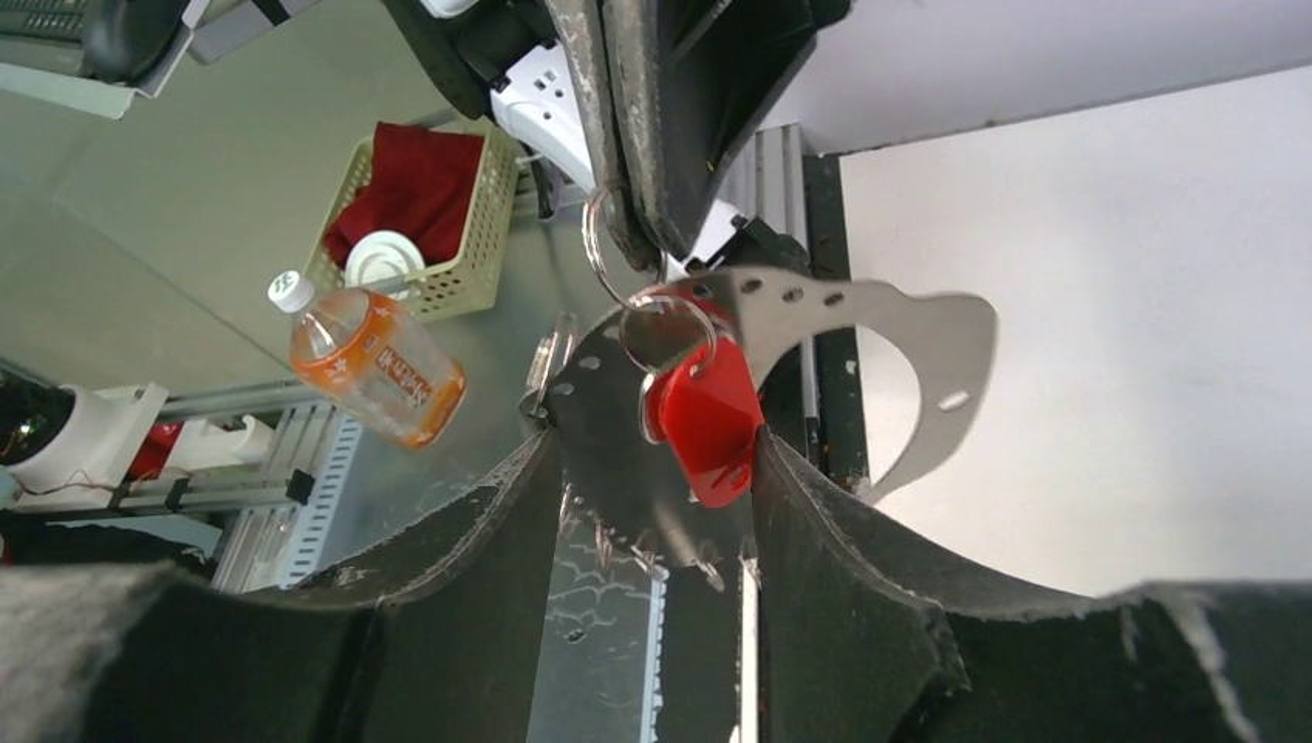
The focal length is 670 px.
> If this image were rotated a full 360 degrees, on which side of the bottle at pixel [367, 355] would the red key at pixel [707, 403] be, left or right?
Right.
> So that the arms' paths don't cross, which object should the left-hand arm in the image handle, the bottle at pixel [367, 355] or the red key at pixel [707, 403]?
The bottle.
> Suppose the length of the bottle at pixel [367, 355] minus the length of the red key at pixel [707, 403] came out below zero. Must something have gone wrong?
Yes.
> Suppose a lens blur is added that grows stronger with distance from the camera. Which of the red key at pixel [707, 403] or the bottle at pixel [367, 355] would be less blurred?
The red key.
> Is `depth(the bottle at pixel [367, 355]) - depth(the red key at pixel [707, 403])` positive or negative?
Positive.
